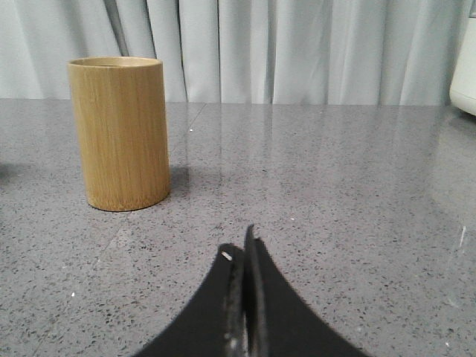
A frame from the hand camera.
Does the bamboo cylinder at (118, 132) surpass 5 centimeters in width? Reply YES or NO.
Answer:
YES
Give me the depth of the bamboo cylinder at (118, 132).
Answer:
31.1 centimeters
